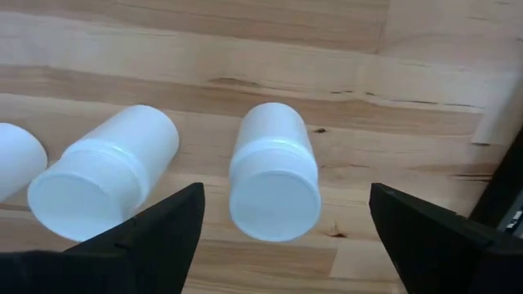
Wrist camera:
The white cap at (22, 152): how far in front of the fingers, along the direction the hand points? 47 mm
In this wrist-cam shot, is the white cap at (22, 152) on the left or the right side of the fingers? left
